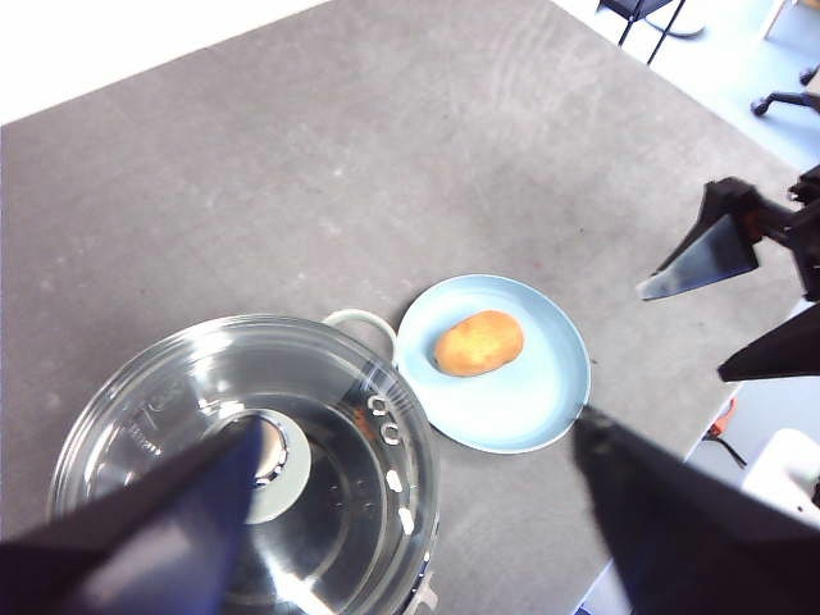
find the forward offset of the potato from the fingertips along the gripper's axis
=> ~405 mm
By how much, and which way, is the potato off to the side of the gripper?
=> 68 mm right
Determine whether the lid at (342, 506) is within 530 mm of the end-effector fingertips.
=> Yes
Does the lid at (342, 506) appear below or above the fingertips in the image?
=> Below
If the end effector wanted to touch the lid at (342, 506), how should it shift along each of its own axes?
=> 54 mm left; 203 mm down; 221 mm forward
